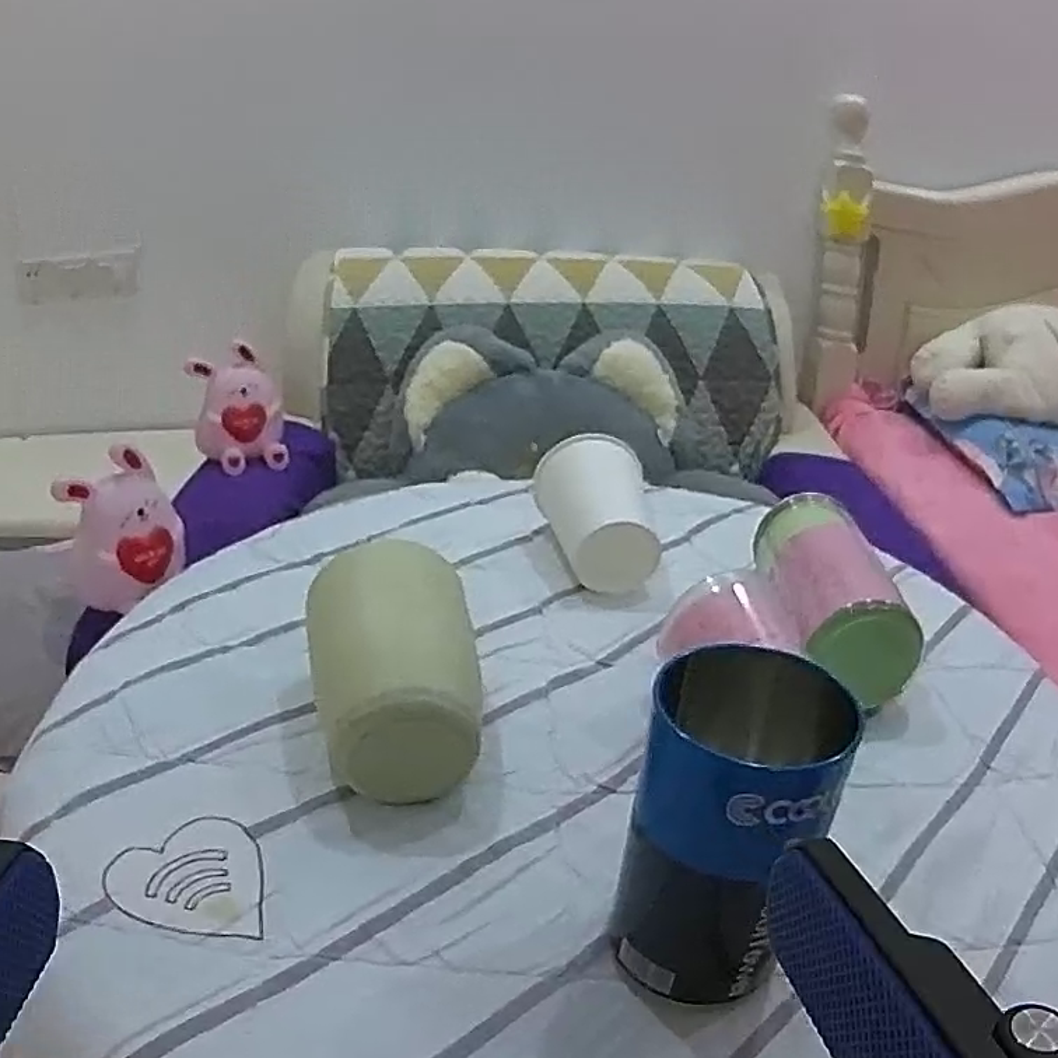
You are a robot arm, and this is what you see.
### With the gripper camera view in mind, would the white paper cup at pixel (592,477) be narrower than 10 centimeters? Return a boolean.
True

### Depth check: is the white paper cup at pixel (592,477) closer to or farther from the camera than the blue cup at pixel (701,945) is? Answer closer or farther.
Farther.

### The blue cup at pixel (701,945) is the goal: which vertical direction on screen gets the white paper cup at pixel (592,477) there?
Down.

